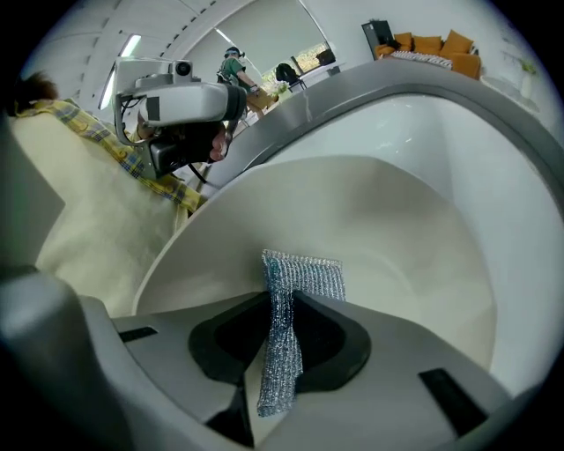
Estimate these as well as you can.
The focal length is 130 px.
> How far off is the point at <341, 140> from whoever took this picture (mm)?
It's roughly 136 millimeters from the lens.
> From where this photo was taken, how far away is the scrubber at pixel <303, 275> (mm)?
I'd estimate 113 millimeters.
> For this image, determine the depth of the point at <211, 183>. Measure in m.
It's 0.219 meters away.
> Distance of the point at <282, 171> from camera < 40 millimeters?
no
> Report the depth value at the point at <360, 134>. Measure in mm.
Approximately 127 millimeters.
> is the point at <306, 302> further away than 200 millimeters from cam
no
